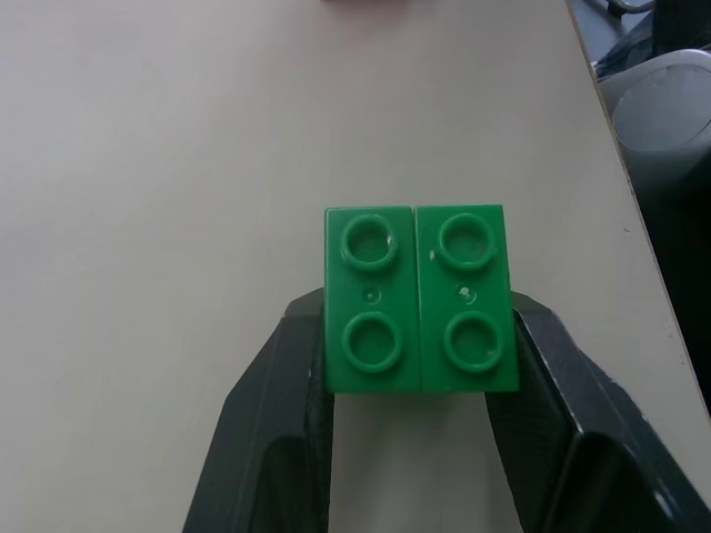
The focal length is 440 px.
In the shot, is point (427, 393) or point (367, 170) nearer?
point (427, 393)

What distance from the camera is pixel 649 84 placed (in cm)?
28.2

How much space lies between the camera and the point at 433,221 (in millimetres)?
82

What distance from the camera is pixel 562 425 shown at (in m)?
0.06

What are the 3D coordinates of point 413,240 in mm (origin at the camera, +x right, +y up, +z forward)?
(11, 5, 82)

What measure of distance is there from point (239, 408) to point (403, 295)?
0.03 m

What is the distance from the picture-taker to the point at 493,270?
8.0 centimetres

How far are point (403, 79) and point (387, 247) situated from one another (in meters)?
0.07

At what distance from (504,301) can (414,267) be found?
1.7 cm

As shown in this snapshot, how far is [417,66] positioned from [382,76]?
1.1cm

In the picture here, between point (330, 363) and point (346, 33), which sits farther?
point (346, 33)

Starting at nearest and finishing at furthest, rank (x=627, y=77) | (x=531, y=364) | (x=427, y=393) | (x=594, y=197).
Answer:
(x=531, y=364) → (x=427, y=393) → (x=594, y=197) → (x=627, y=77)

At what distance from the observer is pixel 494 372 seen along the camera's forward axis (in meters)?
0.07

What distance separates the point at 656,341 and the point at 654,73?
0.848ft

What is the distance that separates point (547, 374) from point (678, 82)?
0.29m

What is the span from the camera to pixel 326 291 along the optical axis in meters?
0.08

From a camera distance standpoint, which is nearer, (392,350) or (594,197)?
(392,350)

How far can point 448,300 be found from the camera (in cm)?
7.8

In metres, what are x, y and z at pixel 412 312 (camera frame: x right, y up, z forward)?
(0.010, -0.008, 0.077)

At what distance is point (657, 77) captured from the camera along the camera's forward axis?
279 millimetres

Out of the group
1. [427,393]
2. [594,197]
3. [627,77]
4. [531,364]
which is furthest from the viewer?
[627,77]

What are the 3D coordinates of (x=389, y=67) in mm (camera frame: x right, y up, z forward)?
(10, 61, 133)

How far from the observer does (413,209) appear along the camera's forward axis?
80mm
